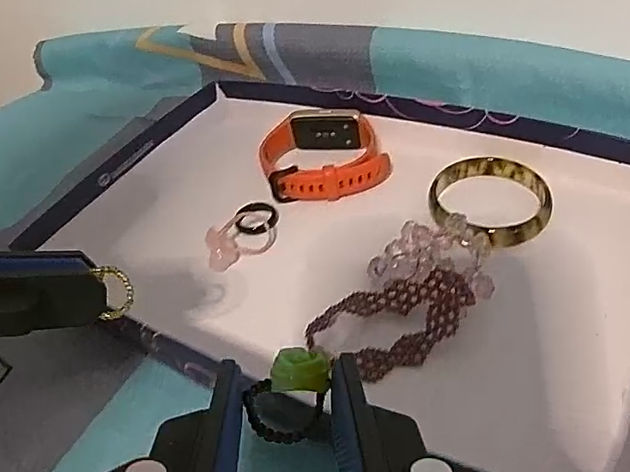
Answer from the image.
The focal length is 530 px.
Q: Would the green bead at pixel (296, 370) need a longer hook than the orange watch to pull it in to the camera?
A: no
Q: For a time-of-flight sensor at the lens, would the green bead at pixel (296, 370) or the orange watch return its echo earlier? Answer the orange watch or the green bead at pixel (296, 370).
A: the green bead
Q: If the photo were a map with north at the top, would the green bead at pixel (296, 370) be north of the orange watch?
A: no
